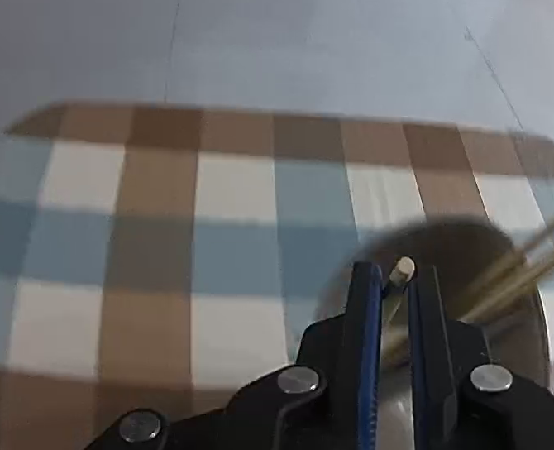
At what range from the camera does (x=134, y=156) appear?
15.99 inches

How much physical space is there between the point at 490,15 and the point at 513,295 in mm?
1459

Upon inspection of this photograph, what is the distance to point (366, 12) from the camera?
1.240 meters

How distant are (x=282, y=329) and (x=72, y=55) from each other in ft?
2.821

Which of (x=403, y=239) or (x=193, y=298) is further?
(x=193, y=298)

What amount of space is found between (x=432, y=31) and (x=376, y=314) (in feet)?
4.351

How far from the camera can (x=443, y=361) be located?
84 mm

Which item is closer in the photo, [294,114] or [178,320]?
[178,320]

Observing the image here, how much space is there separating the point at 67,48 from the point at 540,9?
1505 mm

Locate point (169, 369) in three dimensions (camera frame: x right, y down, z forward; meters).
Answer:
(-0.072, 0.093, 0.317)

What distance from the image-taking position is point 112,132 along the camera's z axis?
0.415m

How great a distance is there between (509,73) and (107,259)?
1.202 metres

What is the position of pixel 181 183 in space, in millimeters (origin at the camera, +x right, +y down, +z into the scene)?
(-76, -31, 400)

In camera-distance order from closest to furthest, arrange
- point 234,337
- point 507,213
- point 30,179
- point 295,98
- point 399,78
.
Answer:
1. point 234,337
2. point 30,179
3. point 507,213
4. point 295,98
5. point 399,78

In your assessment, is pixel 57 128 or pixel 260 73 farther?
pixel 260 73

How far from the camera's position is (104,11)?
3.480 feet

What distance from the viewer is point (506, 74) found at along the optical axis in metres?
1.194

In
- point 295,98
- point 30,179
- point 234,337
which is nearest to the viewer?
point 234,337

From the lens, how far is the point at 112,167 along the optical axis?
1.299ft

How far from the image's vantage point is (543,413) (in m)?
0.066

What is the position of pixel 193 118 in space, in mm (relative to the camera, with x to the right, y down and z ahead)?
(-76, -91, 439)

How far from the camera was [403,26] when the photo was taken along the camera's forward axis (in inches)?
48.65

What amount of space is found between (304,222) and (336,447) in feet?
1.078
